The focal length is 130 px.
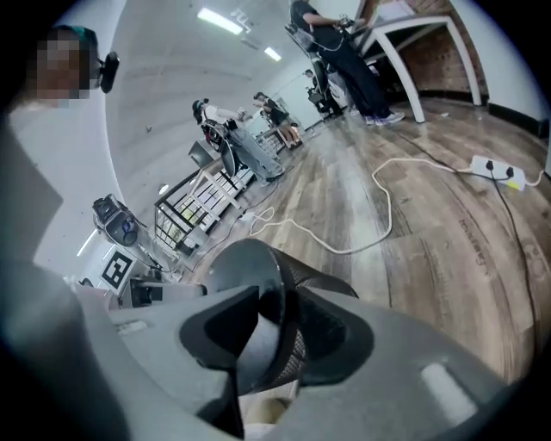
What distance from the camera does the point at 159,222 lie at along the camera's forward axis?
86.30 inches

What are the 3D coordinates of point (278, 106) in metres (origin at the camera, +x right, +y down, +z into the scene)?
(0.055, -2.713, 2.493)

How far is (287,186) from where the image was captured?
1221mm

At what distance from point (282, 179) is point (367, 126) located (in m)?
1.183

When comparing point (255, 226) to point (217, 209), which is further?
point (217, 209)

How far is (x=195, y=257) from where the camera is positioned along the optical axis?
1.639 m

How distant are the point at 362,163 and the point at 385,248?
2.016 feet

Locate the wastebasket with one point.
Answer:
[258, 267]

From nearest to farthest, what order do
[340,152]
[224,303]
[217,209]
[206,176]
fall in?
[224,303] < [340,152] < [206,176] < [217,209]

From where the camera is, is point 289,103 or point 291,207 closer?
point 291,207

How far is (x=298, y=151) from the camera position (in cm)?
235.1

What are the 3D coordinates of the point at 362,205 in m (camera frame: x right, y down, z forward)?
(0.353, -0.063, 0.476)

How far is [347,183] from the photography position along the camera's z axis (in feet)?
2.133

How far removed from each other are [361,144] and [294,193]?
2.341 ft

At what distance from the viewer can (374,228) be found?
37.5 cm

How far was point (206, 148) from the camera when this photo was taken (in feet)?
6.018

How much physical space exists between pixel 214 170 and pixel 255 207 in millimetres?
1172

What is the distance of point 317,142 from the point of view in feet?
6.323
